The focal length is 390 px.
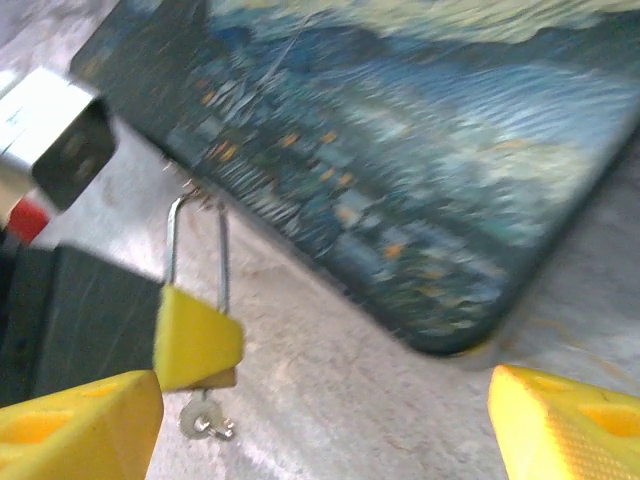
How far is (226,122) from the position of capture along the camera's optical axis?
0.139 meters

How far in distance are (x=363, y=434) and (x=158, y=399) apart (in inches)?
3.90

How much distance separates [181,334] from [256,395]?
0.079 metres

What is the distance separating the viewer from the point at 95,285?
11.9 cm

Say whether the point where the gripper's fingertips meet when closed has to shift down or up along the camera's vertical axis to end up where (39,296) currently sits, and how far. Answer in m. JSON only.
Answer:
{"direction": "up", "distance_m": 0.018}

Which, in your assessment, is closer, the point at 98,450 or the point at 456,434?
the point at 98,450

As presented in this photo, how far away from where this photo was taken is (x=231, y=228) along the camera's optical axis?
0.234 meters

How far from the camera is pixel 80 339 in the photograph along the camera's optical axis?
0.368ft

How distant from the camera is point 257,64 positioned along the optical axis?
0.142 m

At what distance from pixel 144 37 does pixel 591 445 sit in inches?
8.62

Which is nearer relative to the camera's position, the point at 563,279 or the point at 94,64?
the point at 563,279

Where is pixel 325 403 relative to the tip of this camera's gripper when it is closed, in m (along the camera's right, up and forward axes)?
(0.001, -0.037, 0.080)

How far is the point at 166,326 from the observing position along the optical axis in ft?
0.403

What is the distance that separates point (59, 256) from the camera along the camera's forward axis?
0.404 ft

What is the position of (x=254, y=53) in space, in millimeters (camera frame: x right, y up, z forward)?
(-25, 70, 145)

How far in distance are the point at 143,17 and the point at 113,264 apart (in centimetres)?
13.8

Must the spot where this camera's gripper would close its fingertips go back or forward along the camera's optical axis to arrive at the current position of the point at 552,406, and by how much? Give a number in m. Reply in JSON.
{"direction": "back", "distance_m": 0.023}

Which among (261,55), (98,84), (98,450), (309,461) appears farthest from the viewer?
(98,84)

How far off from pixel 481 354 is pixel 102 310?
0.137 metres

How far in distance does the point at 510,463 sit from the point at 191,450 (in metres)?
0.160

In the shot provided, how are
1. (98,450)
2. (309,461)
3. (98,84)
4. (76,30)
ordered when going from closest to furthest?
(98,450)
(309,461)
(98,84)
(76,30)

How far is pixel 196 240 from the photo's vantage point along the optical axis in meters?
0.243

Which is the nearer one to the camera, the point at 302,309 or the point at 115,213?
the point at 302,309

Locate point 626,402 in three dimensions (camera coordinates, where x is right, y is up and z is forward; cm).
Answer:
(5.6, -3.0, 7.2)

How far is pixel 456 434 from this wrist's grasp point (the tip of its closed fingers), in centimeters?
8.4

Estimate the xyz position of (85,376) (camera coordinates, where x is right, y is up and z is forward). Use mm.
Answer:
(-67, -39, 110)

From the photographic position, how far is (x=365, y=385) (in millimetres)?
169
